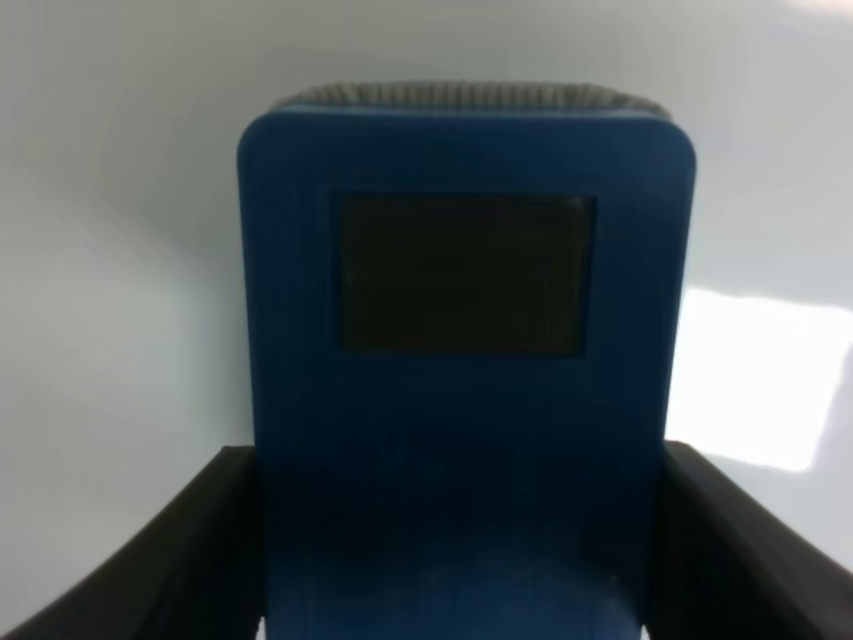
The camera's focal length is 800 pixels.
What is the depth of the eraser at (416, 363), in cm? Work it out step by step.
Physical span ≈ 5.4 cm
Edges: (251, 363), (671, 363)
Span in pixels = 671 - 251 = 420 px
Depth = focal length · physical span / span in pixels = 800 · 5.4 / 420 = 10.3 cm
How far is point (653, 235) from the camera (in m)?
0.098
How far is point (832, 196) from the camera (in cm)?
15.5
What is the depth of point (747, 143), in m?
0.155
